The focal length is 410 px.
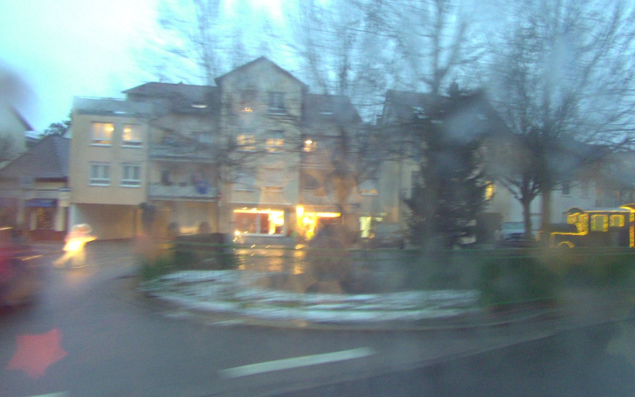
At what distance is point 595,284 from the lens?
7.58 meters

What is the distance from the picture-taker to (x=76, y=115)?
29.6m

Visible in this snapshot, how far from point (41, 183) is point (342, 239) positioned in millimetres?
28988

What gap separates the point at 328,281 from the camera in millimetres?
8671

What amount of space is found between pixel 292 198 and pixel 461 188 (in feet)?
49.3

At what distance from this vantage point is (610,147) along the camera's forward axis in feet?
41.3

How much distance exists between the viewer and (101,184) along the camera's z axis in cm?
2960

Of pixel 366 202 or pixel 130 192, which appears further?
pixel 366 202

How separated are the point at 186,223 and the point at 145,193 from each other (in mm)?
3586

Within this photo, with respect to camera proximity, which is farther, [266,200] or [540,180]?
[266,200]

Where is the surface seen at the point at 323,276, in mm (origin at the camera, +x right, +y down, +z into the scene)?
(128, 1601, 8750)

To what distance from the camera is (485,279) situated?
6537 mm

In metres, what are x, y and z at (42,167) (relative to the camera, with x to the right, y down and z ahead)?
(-18.63, -1.99, 28.65)

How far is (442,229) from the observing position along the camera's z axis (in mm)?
18264

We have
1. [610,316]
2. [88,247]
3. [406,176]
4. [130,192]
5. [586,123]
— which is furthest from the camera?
[406,176]

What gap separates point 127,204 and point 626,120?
113ft

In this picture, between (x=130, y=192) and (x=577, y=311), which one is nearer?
(x=577, y=311)

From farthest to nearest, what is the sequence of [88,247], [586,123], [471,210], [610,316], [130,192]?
[130,192], [471,210], [88,247], [586,123], [610,316]

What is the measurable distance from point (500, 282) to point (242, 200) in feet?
80.7

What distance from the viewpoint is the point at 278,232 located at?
30063 millimetres

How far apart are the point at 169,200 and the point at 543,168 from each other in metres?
25.5

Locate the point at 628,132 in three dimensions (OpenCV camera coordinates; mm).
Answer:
(9617, -1956, 12532)

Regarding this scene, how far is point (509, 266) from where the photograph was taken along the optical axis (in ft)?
21.7
